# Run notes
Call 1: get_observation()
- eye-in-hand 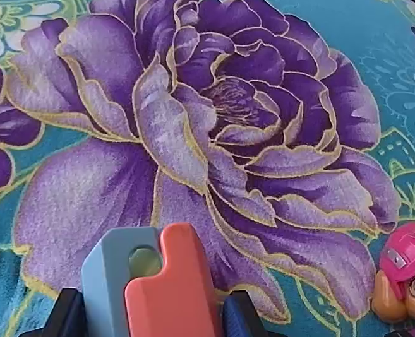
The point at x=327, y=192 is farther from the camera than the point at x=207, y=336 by 6.2 centimetres.
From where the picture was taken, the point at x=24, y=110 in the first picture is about 15.3 centimetres away.
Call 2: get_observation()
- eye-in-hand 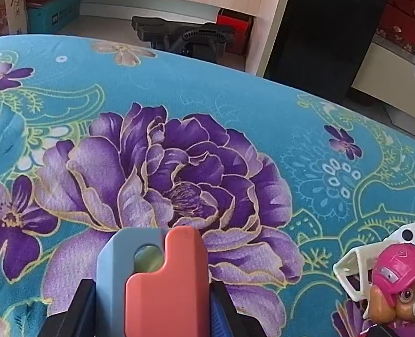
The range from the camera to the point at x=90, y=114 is 26.1 centimetres.
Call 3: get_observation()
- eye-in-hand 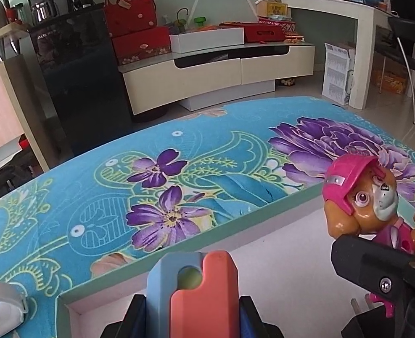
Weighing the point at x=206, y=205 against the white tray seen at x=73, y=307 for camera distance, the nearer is the white tray seen at x=73, y=307.
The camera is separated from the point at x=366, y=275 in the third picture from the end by 15.0 centimetres.
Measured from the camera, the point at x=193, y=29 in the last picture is 141.1 centimetres away.
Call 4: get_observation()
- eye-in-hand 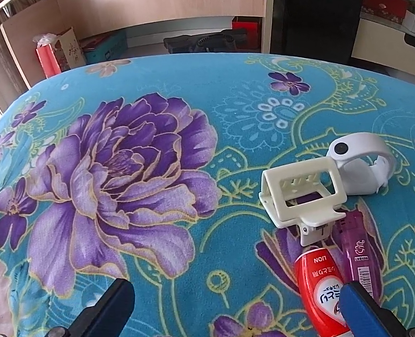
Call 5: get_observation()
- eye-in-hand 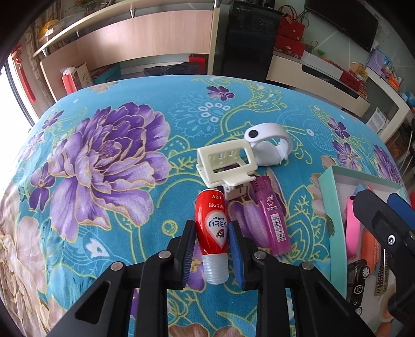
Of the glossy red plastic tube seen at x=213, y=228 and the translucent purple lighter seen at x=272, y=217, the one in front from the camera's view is the glossy red plastic tube.
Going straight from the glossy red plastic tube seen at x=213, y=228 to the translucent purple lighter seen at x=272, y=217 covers 6.2 centimetres.
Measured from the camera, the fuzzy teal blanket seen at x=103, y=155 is 16.0 centimetres away.
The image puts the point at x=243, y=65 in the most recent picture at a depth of 88.4 centimetres.
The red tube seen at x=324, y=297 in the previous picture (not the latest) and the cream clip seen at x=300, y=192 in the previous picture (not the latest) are 7.1 centimetres apart.
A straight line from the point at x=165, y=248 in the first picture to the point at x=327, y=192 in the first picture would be 8.5 centimetres long.
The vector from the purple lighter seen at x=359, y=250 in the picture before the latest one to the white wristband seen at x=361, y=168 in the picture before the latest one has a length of 6.8 centimetres.
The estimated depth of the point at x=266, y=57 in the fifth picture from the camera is 81.1 centimetres.
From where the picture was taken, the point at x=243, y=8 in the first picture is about 22.8 centimetres away.
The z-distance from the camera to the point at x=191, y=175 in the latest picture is 15.8 centimetres.
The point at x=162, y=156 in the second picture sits 24.4 centimetres from the camera.
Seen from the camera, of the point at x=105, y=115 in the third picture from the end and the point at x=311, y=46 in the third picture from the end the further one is the point at x=311, y=46 in the third picture from the end.
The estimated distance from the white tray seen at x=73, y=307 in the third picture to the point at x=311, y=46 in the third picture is 193.3 centimetres.
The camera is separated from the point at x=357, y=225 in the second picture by 24.4 centimetres.
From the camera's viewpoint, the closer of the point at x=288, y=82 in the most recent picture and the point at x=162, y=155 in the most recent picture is the point at x=162, y=155 in the most recent picture.
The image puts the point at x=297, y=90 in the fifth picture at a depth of 108.3 centimetres.
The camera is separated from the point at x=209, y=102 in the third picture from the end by 149.3 centimetres.
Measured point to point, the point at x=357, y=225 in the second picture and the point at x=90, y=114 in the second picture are 24.9 centimetres apart.
